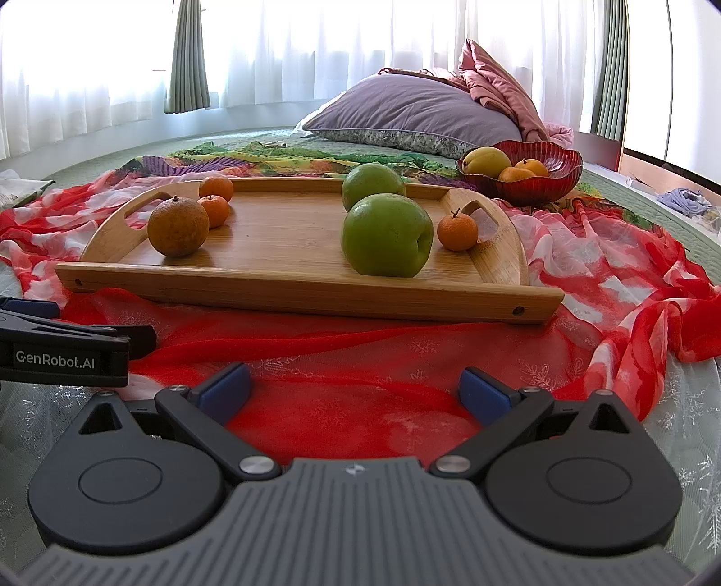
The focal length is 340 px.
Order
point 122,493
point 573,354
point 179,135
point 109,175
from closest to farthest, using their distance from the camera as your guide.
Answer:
1. point 122,493
2. point 573,354
3. point 109,175
4. point 179,135

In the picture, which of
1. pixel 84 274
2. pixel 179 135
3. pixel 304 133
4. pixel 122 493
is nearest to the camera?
pixel 122 493

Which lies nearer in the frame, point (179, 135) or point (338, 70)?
point (338, 70)

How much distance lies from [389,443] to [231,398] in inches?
2.50

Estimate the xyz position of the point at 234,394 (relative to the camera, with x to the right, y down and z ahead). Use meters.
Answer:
(-0.049, 0.042, 0.122)

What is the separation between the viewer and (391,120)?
2.805 ft

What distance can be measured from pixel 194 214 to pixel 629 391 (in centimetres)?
29.4

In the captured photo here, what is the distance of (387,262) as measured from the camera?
0.629 ft

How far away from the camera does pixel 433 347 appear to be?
0.549ft

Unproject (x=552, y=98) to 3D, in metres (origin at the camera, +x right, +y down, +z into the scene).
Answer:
(0.943, -0.918, 1.238)

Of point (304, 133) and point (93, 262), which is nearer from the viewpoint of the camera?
point (93, 262)

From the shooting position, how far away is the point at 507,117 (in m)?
0.807

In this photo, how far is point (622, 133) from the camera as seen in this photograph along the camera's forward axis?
111.0cm

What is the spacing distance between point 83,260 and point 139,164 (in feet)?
1.432

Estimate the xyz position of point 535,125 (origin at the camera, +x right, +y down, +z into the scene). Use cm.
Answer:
(51.4, -47.1, 79.2)

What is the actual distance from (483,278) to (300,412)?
15.9 centimetres

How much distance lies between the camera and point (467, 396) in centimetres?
13.2

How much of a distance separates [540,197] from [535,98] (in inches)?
51.48

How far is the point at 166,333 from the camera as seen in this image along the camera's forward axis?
0.170 meters

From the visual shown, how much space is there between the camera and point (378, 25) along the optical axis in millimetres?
1227

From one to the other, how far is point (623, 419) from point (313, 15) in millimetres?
1812

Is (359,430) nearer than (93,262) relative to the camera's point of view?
Yes

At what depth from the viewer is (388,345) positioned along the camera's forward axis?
170mm
